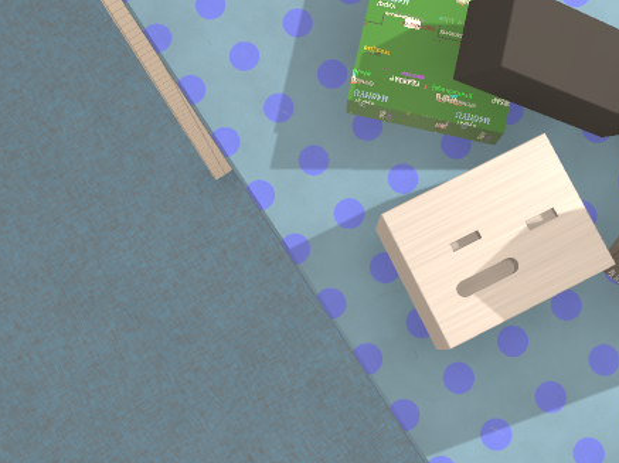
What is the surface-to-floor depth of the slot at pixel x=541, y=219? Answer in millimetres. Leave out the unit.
5

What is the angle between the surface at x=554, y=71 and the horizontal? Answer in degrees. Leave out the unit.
27

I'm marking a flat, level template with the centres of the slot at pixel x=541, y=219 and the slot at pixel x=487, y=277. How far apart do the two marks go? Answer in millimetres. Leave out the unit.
41

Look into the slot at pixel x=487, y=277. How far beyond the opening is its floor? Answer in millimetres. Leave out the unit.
12

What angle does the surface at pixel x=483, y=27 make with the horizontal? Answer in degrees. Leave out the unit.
63

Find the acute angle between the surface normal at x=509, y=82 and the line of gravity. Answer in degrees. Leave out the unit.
90

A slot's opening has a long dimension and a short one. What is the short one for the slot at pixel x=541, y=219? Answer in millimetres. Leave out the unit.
5

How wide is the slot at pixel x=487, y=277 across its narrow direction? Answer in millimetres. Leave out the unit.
8

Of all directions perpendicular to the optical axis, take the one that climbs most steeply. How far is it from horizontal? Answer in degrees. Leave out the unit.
7

